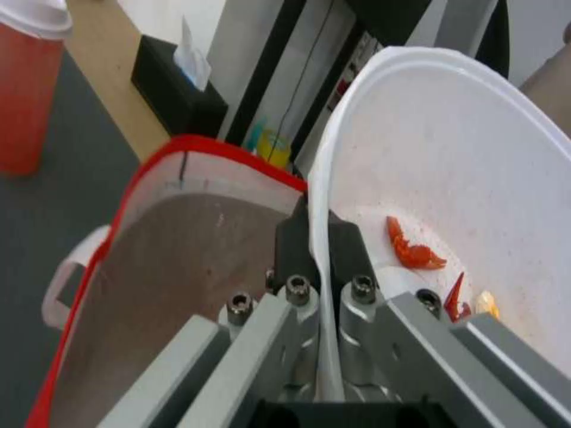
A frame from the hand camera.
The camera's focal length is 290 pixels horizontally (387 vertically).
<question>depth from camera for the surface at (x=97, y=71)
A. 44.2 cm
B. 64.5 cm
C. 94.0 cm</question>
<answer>B.</answer>
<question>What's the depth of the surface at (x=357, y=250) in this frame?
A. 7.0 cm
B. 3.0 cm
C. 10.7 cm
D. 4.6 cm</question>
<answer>C.</answer>
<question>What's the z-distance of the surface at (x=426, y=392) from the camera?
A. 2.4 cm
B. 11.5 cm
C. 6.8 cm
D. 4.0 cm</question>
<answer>C.</answer>
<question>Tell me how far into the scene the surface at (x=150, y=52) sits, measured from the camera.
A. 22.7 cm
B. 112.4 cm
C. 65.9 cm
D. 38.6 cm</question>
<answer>C.</answer>
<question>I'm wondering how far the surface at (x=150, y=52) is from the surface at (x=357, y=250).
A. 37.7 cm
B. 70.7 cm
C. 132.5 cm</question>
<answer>B.</answer>
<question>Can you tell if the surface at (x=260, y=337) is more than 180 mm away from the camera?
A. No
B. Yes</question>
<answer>A.</answer>
